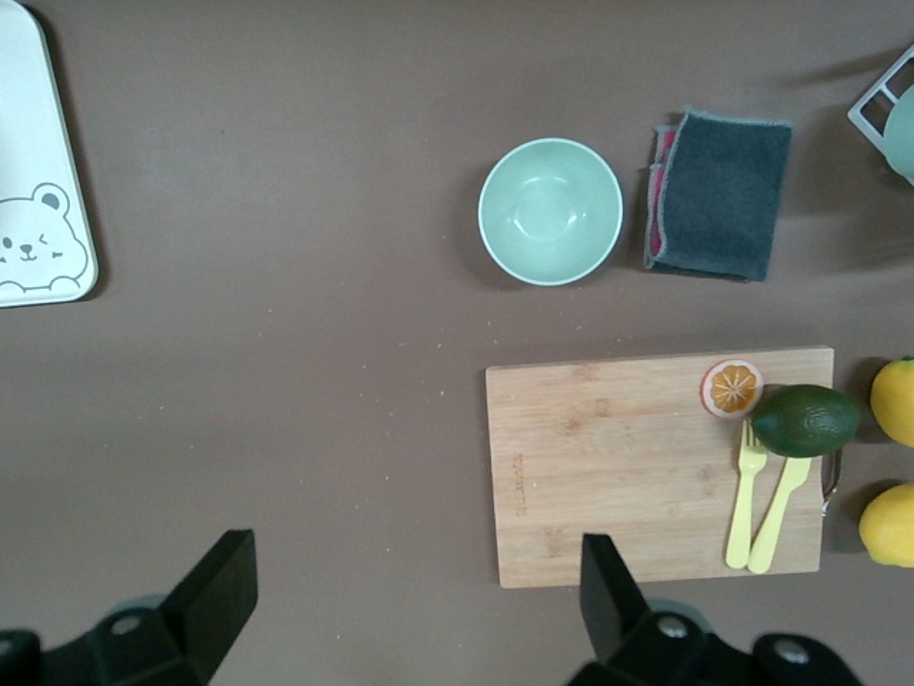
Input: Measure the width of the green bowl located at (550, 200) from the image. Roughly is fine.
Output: roughly 12 cm
